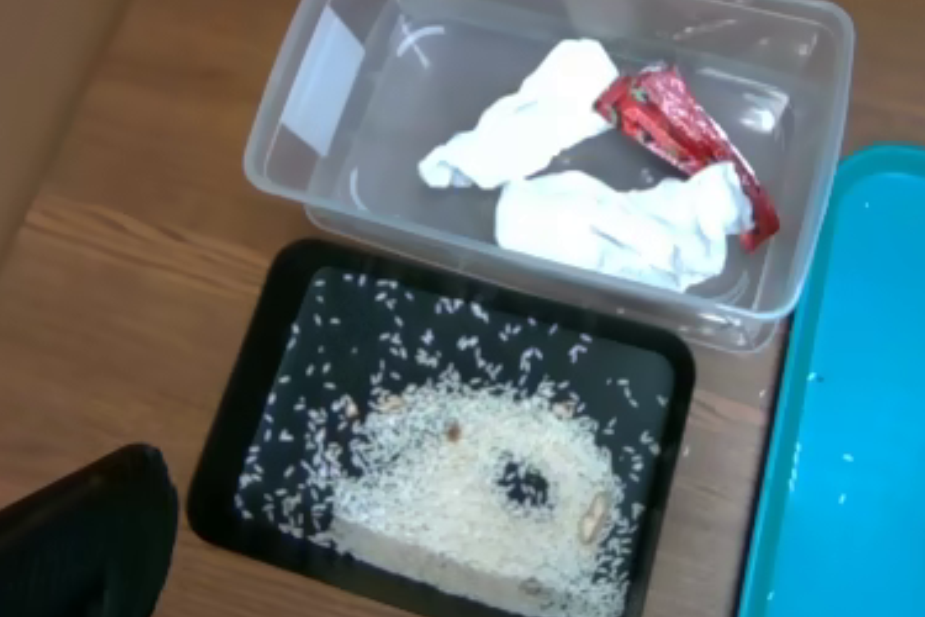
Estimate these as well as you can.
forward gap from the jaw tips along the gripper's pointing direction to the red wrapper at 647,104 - 42 centimetres
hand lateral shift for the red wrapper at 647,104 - right: 5 centimetres
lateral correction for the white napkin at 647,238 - right
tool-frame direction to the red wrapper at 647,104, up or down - down
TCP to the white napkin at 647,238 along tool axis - 36 centimetres
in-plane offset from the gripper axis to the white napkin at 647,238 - right: 5 centimetres; down: 16 centimetres
